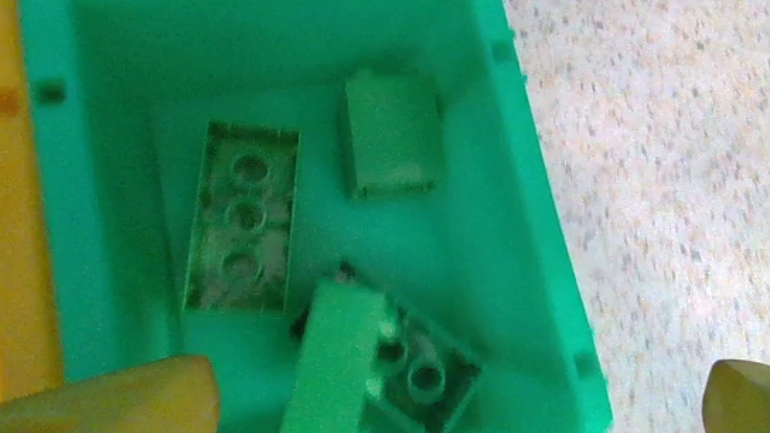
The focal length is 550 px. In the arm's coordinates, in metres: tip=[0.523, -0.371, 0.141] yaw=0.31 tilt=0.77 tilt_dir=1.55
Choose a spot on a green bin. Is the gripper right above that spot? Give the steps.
Green bin: at (525, 215)
Spot straight below the gripper: (373, 357)
Offset right in the picture: about 0.032 m
Offset up in the picture: about 0.039 m
Picture right, in the arm's axes = (cos(yaw), sin(yaw)) = (cos(0.31), sin(0.31)) = (0.952, 0.305)
Picture up, in the arm's axes = (-sin(yaw), cos(yaw)) = (-0.305, 0.952)
Move = offset right * picture right + offset up * picture up = 0.032 * (0.952, 0.305) + 0.039 * (-0.305, 0.952) = (0.019, 0.047) m
Goal = tip + move = (0.523, -0.371) + (0.019, 0.047) = (0.542, -0.324) m
Length of the move = sqrt(0.019^2 + 0.047^2) = 0.051 m
Lined up (within 0.02 m)? 0.051 >= 0.02, so no
